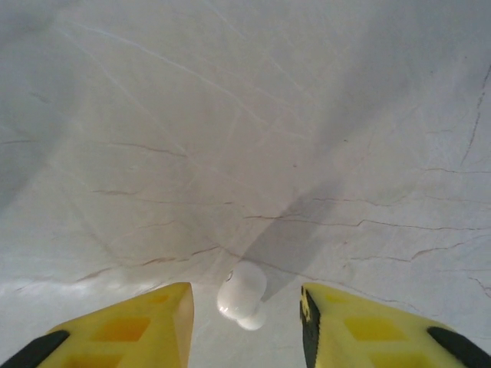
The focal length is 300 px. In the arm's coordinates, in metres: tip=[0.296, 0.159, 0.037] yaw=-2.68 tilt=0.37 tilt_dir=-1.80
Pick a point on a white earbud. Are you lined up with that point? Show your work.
White earbud: at (239, 303)
Where the gripper would land: (230, 264)
Error right in the picture ~ 0.004 m
Error up in the picture ~ -0.017 m
Picture right, in the arm's axes = (cos(yaw), sin(yaw)) = (cos(-2.68), sin(-2.68)) = (-0.895, -0.445)
Picture up, in the arm's axes = (-sin(yaw), cos(yaw)) = (0.445, -0.895)
Move = error right * picture right + error up * picture up = 0.004 * (-0.895, -0.445) + (-0.017) * (0.445, -0.895) = (-0.011, 0.013) m
Target = tip + move = (0.296, 0.159) + (-0.011, 0.013) = (0.285, 0.172) m
Distance to move = sqrt((-0.011)**2 + 0.013**2) = 0.017 m
Lined up (within 0.02 m)? 0.017 < 0.02, so yes
